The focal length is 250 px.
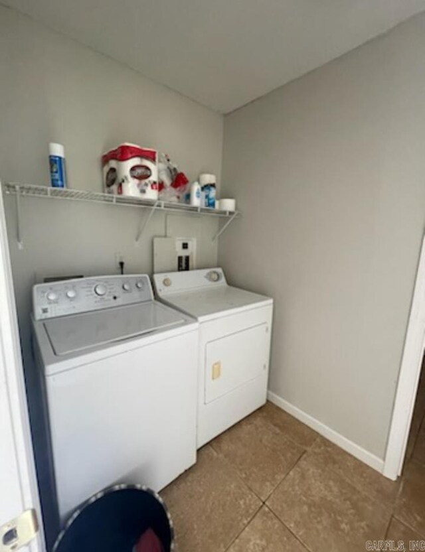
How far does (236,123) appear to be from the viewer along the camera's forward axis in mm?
2150

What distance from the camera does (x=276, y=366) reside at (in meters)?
2.04

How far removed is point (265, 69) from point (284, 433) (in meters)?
2.47

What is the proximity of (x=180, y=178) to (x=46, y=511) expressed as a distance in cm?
204

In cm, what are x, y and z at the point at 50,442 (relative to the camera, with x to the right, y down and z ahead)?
(-63, 65, 98)

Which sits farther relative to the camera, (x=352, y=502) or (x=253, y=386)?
(x=253, y=386)

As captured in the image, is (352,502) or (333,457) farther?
(333,457)

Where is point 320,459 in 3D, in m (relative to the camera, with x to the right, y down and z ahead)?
(0.68, 1.15, 1.58)

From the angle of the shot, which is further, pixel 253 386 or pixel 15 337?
pixel 253 386

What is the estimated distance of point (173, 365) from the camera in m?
1.27

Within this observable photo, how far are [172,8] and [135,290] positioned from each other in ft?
4.96

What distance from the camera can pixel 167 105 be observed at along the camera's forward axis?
6.20 ft

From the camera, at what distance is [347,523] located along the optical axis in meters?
1.23

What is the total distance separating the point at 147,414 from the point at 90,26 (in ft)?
6.70

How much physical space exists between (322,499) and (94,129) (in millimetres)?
2507

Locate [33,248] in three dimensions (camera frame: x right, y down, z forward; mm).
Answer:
(-1040, -160, 1462)

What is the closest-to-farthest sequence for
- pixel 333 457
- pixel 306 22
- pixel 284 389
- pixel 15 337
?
pixel 15 337, pixel 306 22, pixel 333 457, pixel 284 389

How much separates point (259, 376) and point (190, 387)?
726mm

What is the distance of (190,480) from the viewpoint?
4.71ft

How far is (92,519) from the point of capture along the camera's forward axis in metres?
1.02

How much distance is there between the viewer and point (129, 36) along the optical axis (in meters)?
1.41

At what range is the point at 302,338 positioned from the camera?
1832 mm

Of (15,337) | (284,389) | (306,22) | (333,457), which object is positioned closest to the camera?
(15,337)
